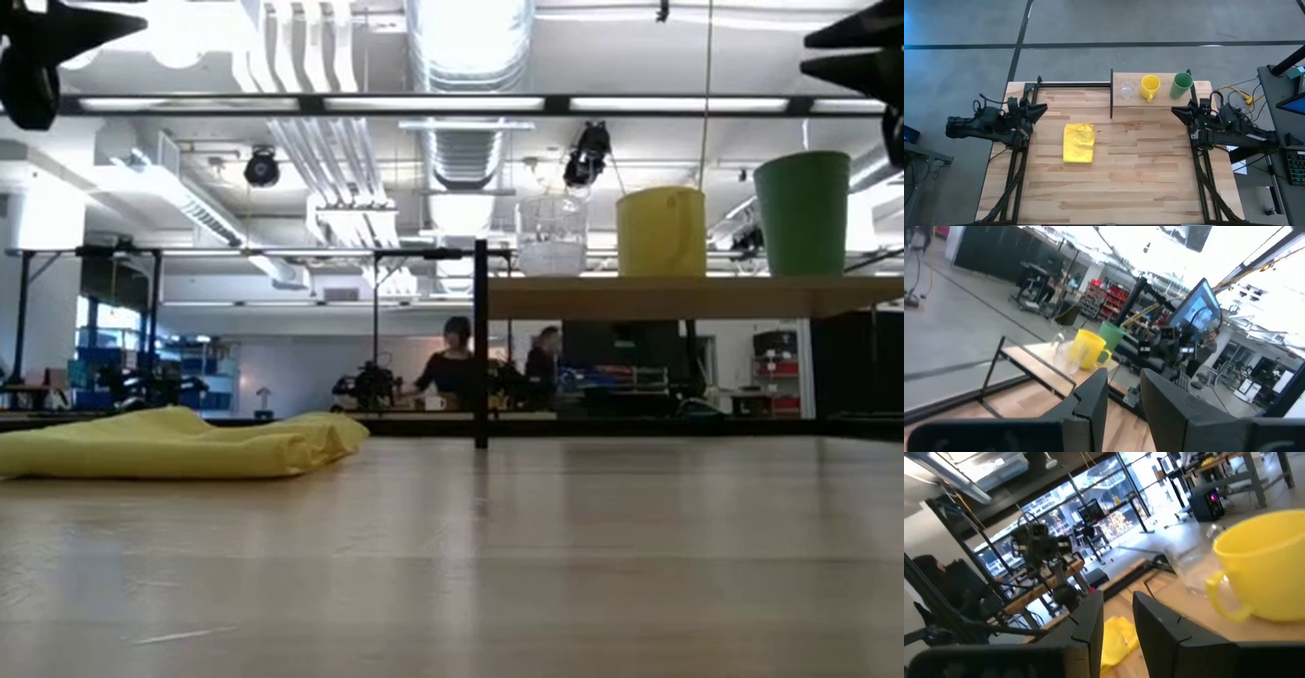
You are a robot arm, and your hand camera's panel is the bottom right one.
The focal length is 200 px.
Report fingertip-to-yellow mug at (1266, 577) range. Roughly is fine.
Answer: 15 cm
